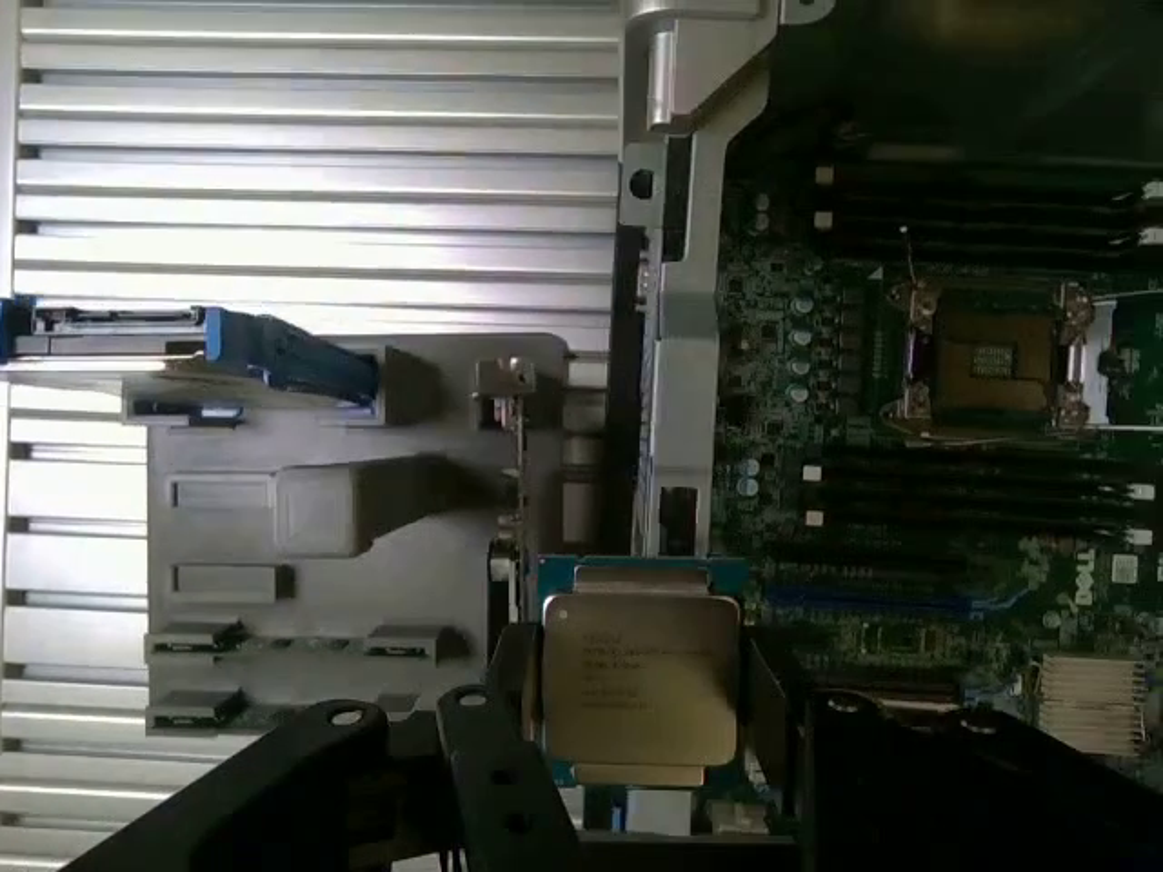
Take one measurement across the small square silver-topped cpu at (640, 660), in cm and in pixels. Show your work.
Real size ≈ 3.4 cm
Opposite edges: (637, 768), (643, 594)
Size in the image = sqrt((643 - 637)^2 + (768 - 594)^2) = 174 px
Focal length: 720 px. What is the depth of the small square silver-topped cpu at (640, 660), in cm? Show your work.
Distance = focal length * real size / size in the image = 720 * 3.4 / 174 = 14.1 cm
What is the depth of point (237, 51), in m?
0.372
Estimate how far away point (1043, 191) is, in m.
0.333
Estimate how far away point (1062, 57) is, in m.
0.245
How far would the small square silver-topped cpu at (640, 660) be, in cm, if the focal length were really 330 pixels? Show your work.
Distance = focal length * real size / size in the image = 330 * 3.4 / 174 = 6.4 cm
